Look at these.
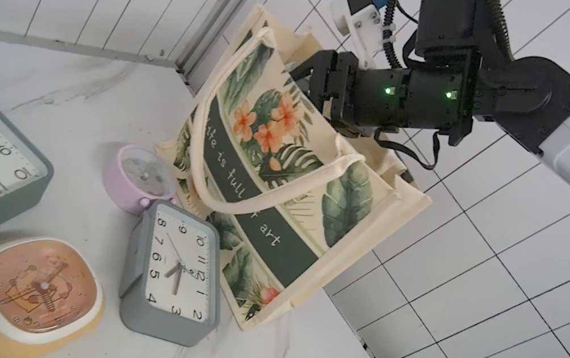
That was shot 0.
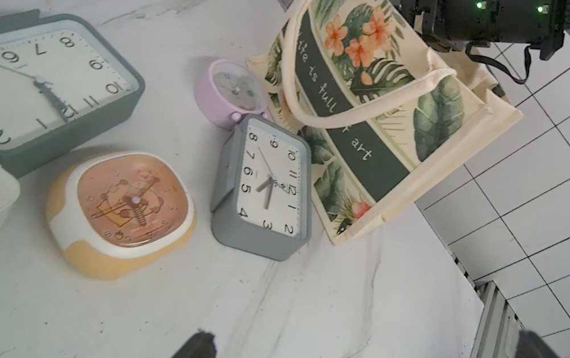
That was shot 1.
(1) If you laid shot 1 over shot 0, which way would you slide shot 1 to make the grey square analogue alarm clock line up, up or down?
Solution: Down
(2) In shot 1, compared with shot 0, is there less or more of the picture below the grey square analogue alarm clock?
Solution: More
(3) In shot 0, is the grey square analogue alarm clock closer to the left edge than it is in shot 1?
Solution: Yes
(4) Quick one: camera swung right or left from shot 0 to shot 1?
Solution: Left
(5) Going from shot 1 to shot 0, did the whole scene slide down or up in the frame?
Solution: Down
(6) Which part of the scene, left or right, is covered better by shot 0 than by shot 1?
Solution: Right
